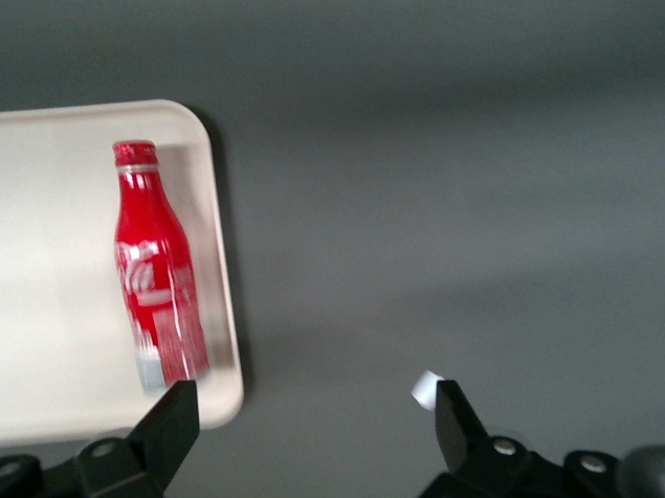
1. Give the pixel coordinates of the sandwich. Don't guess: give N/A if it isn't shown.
N/A
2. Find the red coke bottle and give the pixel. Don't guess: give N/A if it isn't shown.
(158, 301)
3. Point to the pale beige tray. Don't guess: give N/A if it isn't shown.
(61, 198)
